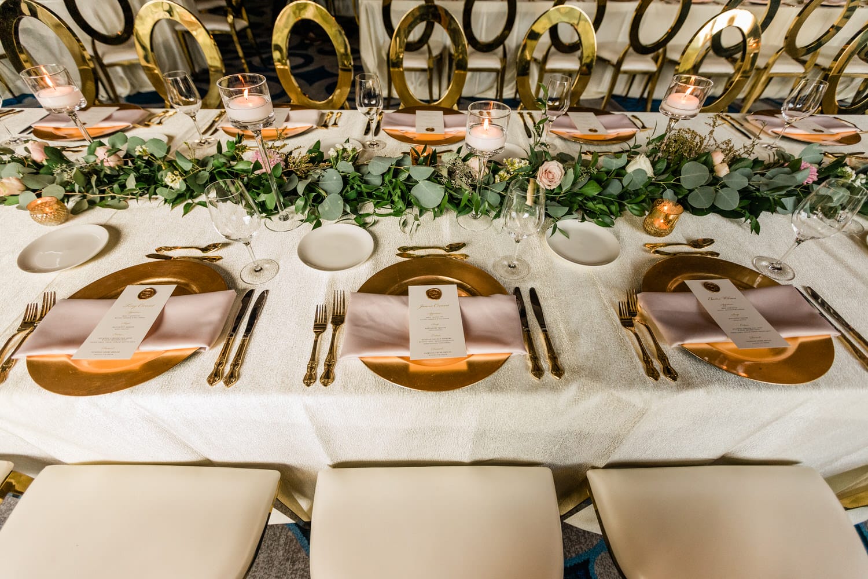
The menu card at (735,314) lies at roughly 758 millimetres from the camera.
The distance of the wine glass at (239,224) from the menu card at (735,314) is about 845 millimetres.
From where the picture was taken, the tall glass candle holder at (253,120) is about 922 millimetres away.
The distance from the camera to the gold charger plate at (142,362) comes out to 696 millimetres.
